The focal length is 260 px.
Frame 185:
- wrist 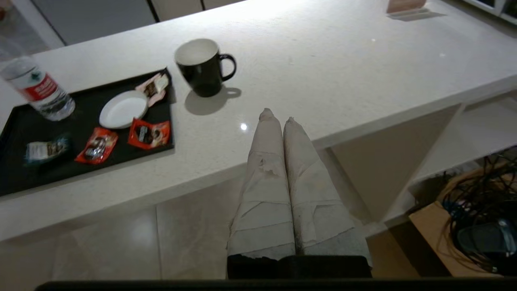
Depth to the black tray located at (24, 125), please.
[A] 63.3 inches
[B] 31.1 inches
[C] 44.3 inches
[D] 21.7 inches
[D] 21.7 inches
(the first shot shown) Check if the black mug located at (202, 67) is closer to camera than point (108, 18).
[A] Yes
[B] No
[A] Yes
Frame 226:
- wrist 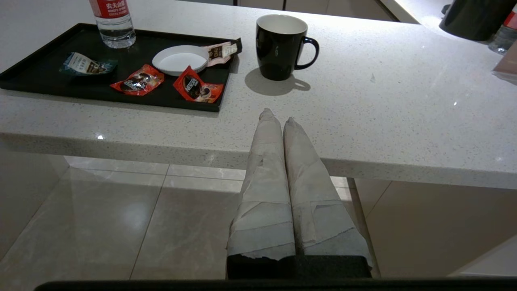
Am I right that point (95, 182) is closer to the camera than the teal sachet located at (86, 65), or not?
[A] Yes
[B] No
[B] No
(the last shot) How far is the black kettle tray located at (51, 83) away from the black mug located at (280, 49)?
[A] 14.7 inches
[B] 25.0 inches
[A] 14.7 inches
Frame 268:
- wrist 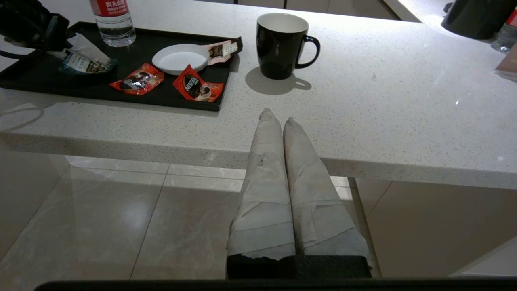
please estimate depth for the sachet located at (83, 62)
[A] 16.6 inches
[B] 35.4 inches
[A] 16.6 inches
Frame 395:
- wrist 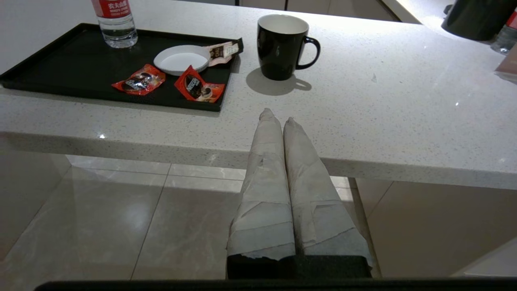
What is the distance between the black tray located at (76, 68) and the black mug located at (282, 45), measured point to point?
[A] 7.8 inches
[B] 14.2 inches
[B] 14.2 inches
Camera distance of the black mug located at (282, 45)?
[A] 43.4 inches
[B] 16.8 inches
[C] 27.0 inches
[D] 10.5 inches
[B] 16.8 inches
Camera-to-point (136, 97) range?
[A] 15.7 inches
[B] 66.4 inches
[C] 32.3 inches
[A] 15.7 inches
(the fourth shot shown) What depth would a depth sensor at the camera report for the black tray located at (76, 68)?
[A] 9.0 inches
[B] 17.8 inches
[B] 17.8 inches
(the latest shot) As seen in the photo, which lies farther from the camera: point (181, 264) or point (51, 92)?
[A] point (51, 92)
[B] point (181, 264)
[B] point (181, 264)
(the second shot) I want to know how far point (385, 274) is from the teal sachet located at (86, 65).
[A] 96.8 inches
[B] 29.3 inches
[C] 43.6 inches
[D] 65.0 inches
[C] 43.6 inches
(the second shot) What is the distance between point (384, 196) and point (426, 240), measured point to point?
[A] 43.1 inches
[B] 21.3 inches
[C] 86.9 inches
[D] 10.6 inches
[D] 10.6 inches
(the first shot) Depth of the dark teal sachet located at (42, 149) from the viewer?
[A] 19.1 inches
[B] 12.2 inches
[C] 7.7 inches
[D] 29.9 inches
[A] 19.1 inches
